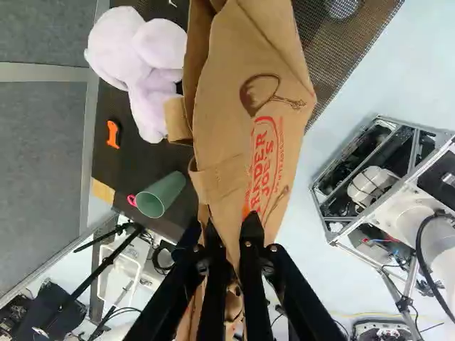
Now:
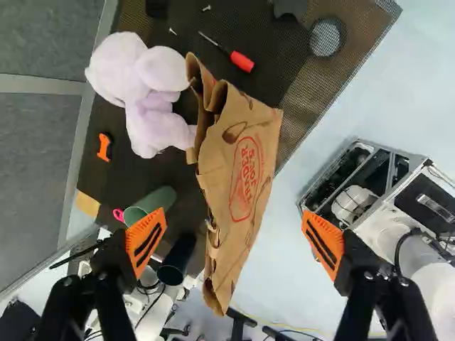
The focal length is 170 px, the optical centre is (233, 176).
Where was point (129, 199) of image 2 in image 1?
[140, 185]
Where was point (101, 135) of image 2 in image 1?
[109, 122]
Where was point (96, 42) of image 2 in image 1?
[94, 22]
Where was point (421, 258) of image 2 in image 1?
[444, 241]
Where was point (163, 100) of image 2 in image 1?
[166, 80]
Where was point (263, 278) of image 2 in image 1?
hidden
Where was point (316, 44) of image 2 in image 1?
[331, 5]
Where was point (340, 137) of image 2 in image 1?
[359, 114]
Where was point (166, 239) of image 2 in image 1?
[178, 223]
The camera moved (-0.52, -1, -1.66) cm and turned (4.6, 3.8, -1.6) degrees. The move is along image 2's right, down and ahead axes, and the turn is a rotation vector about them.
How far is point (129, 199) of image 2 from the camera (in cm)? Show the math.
In image 1: (140, 185)
Lens distortion: small
With the camera's turn undone = (140, 185) rotated by (-4.6, -3.8, 1.6) degrees = (124, 197)
Shift in x = 124 - 129 = -5 px, too small to triangulate
Depth by eye: about 66.6 cm
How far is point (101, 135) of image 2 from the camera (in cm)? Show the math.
In image 1: (109, 122)
Lens distortion: small
With the camera's turn undone = (109, 122) rotated by (-4.6, -3.8, 1.6) degrees = (96, 131)
Shift in x = 96 - 101 = -5 px, too small to triangulate
Depth by eye: about 57.1 cm
